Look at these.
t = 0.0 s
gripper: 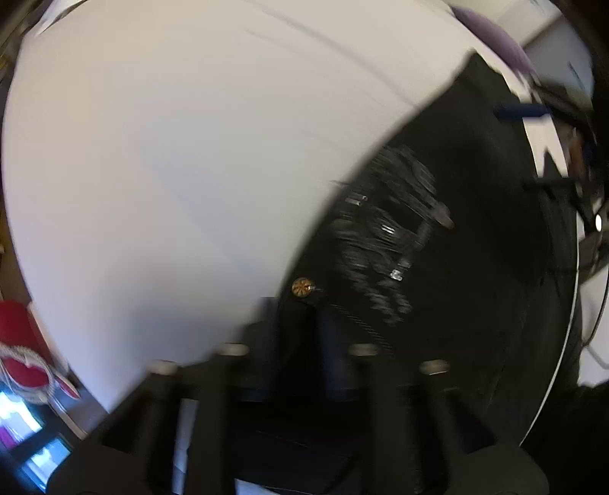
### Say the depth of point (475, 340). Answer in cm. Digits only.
18.2

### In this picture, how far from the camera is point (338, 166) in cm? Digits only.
19.7

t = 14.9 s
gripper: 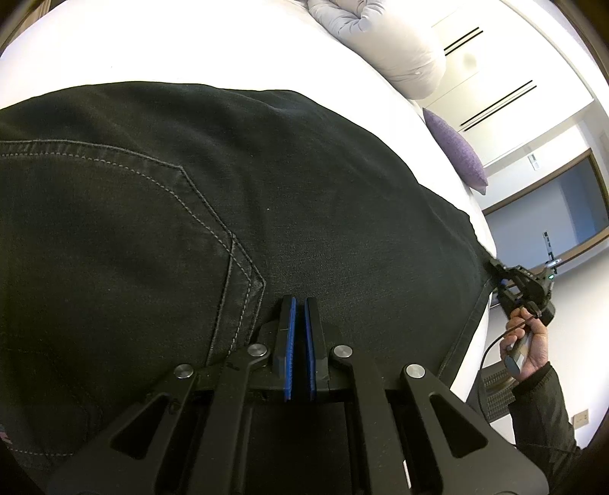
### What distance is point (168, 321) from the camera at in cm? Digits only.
8.1

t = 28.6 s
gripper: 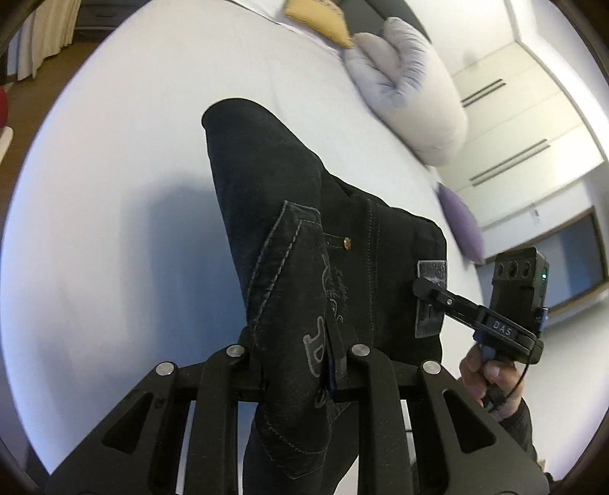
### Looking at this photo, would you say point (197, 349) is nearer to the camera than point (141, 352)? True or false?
false

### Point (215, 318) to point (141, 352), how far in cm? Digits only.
7.9

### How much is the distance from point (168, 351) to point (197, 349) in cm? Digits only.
2.7

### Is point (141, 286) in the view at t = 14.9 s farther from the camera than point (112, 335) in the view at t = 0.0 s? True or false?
false

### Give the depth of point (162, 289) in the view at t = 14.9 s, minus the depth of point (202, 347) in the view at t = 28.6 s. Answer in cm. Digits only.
-10.5

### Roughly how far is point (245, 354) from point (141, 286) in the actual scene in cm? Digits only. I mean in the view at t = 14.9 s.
4.9

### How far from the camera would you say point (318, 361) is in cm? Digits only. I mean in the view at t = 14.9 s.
7.2

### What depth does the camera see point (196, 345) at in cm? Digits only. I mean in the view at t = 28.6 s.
18.5

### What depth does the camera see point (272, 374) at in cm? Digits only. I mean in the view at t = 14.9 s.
6.7

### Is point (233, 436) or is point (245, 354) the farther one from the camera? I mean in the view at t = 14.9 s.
point (245, 354)

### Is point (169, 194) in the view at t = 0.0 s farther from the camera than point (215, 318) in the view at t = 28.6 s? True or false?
false

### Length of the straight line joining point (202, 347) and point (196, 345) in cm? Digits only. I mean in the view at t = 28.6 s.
0.6

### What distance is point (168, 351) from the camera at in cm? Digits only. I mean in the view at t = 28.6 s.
16.8

